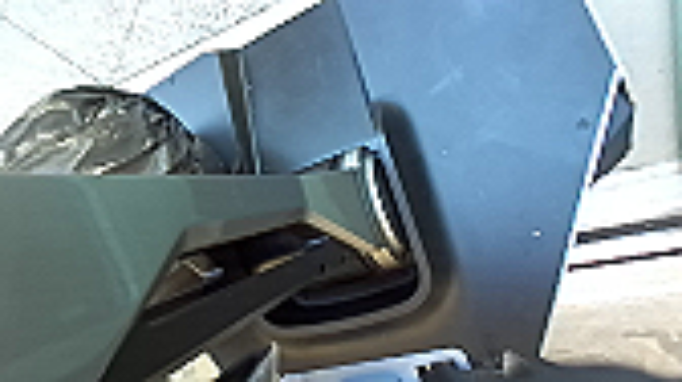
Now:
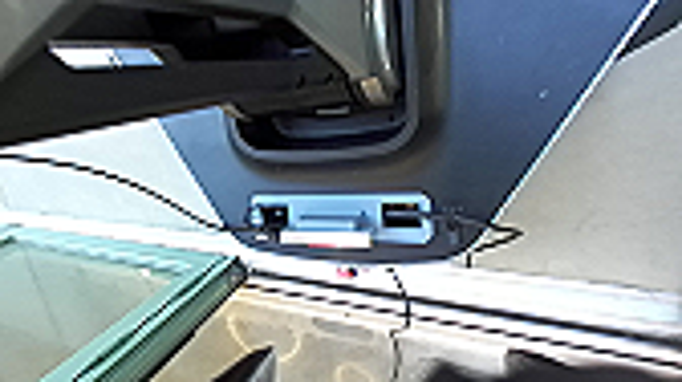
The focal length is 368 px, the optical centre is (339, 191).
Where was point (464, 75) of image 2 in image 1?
[461, 228]
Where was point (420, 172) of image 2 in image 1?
[446, 327]
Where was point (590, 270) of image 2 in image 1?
out of view
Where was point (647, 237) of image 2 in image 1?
out of view
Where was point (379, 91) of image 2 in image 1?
[388, 257]
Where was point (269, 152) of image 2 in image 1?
[294, 328]
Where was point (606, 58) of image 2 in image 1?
[580, 191]
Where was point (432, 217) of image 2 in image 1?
[472, 373]
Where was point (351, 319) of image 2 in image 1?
out of view
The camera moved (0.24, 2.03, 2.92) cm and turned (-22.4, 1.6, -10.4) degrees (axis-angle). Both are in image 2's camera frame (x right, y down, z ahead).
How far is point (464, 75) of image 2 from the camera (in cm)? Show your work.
In image 1: (461, 228)
Lens distortion: small
With the camera's turn undone = (461, 228) rotated by (22.4, -1.6, 10.4) degrees = (457, 104)
Disparity in y = 104 - 75 = 29 px
Pixels from centre = 104 - 191 = -87 px
Depth = (focal length * move down - pixels from centre * move ahead) / disparity = (368 * 2.03 - (-87) * 2.92) / 29 = (747.04 - (-254.04)) / 29 = 1001.08 / 29 = 34.5 cm
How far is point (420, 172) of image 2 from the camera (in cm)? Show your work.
In image 1: (446, 327)
Lens distortion: small
With the camera's turn undone = (446, 327) rotated by (22.4, -1.6, 10.4) degrees = (416, 192)
Disparity in y = 192 - 172 = 20 px
Pixels from centre = 192 - 191 = 1 px
Depth = (focal length * move down - pixels from centre * move ahead) / disparity = (368 * 2.03 - 1 * 2.92) / 20 = (747.04 - 2.92) / 20 = 744.12 / 20 = 37.2 cm
